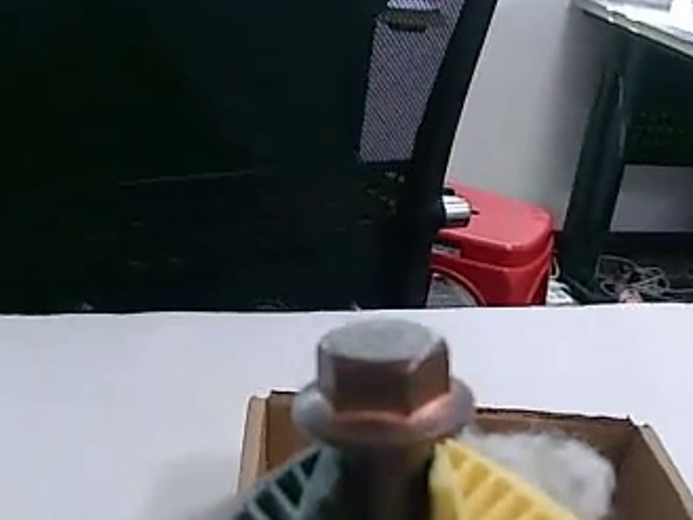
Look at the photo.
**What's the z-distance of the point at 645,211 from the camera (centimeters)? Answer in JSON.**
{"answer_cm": 222}

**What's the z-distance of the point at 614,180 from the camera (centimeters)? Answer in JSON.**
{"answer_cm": 201}

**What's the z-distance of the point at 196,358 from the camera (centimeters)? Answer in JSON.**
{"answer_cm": 46}

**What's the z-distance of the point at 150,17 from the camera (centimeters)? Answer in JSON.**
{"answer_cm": 71}

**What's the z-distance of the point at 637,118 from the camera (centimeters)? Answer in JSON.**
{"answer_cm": 198}

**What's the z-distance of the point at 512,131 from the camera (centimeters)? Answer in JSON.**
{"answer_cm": 217}

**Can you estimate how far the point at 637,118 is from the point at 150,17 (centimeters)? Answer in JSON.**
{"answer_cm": 148}

